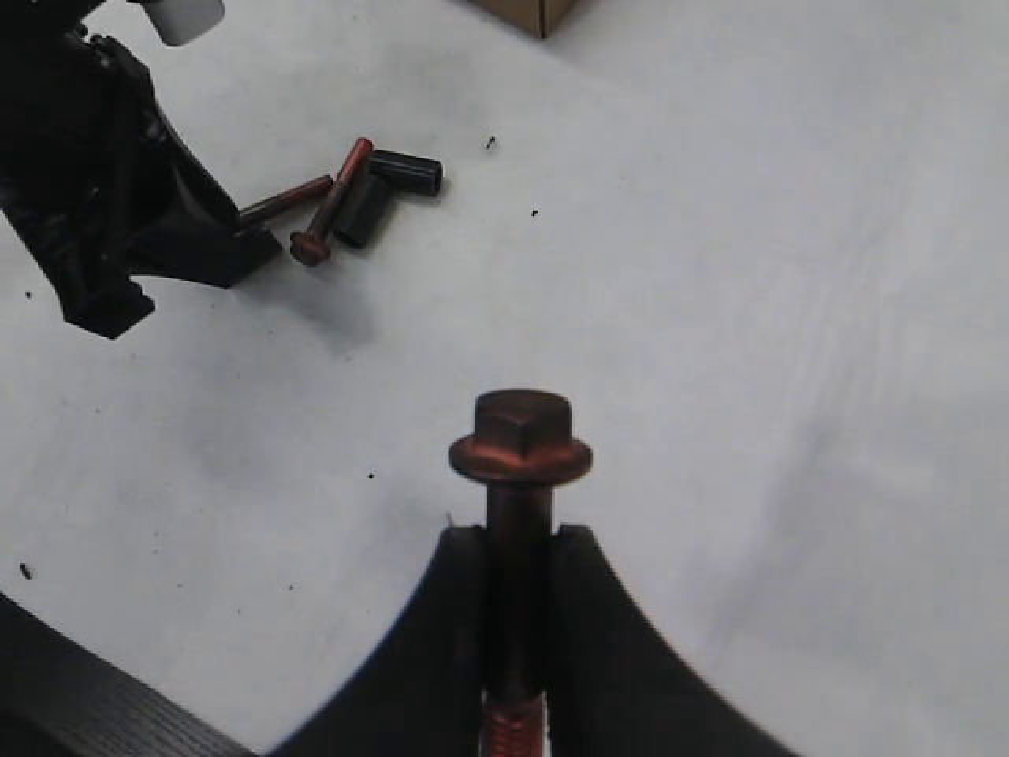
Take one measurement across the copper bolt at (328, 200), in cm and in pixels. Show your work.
Physical size: about 6.1 cm
Opposite edges: (303, 264), (348, 153)
Size in pixels = sqrt((348 - 303)^2 + (264 - 153)^2) = 120 px
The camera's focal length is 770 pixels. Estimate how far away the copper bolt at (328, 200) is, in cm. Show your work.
Distance = focal length * physical size / size in pixels = 770 * 6.1 / 120 = 39.1 cm
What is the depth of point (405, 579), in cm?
32.8
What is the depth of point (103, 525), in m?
0.343
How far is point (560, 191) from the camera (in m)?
0.388
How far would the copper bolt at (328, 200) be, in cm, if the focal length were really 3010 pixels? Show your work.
Distance = focal length * physical size / size in pixels = 3010 * 6.1 / 120 = 153.0 cm
